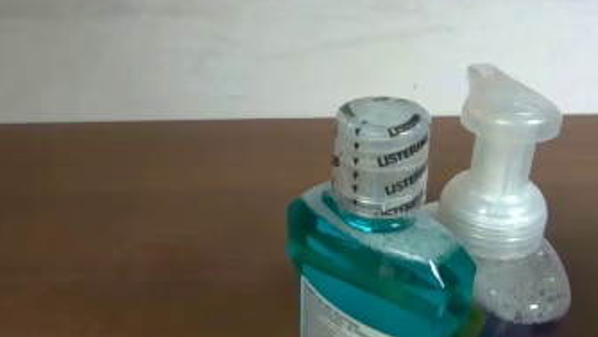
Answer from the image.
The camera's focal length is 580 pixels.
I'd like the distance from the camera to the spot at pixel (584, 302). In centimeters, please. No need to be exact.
38 cm
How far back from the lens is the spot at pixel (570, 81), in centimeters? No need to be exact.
63 cm
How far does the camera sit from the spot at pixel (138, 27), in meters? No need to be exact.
0.59 m
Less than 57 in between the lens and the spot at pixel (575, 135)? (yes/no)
yes
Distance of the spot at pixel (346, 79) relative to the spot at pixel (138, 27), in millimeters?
221 mm
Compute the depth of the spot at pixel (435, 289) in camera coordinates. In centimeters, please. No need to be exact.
20 cm
